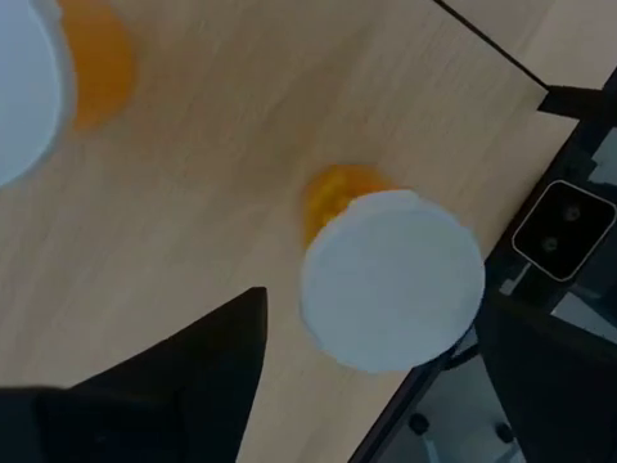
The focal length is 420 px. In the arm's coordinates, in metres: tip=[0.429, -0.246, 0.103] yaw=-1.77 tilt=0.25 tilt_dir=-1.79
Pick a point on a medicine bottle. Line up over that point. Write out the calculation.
Medicine bottle: at (391, 299)
Where the gripper would land: (378, 307)
Gap right in the image ~ -0.001 m
Gap up in the image ~ 0.009 m
Image right, in the arm's axes = (cos(yaw), sin(yaw)) = (cos(-1.77), sin(-1.77)) = (-0.198, -0.980)
Image up, in the arm's axes = (-sin(yaw), cos(yaw)) = (0.980, -0.198)
Move = gap right * image right + gap up * image up = -0.001 * (-0.198, -0.980) + 0.009 * (0.980, -0.198) = (0.009, -0.001) m
New position = tip + move = (0.429, -0.246) + (0.009, -0.001) = (0.438, -0.247) m
Length of the move = sqrt(0.009**2 + (-0.001)**2) = 0.009 m
Lined up already (within 0.02 m)? 0.009 < 0.02, so yes
